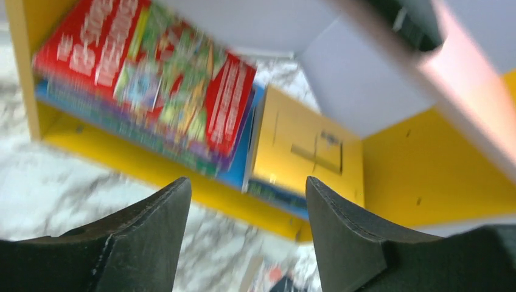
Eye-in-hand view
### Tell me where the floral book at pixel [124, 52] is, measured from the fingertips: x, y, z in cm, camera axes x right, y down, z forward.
(-13.0, -11.7, 11.4)

